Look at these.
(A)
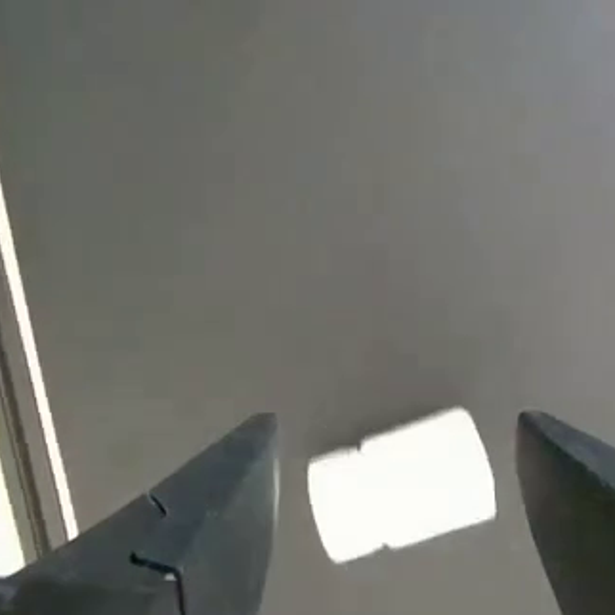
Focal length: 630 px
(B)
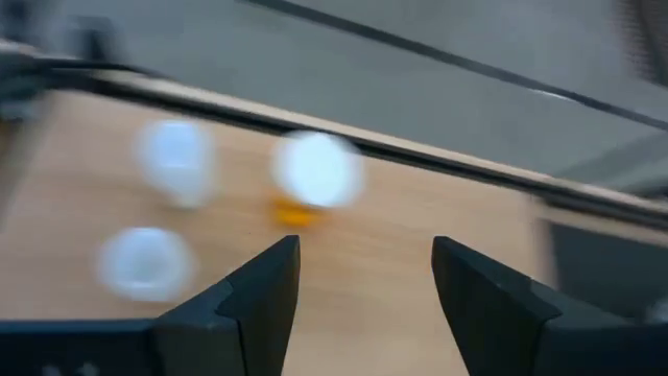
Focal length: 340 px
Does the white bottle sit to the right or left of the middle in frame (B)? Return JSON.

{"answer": "left"}

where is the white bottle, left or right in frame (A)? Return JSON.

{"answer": "right"}

